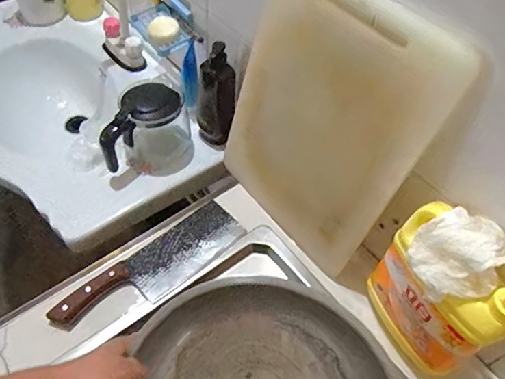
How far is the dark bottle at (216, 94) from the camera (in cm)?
80.7
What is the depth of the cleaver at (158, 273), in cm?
67.9
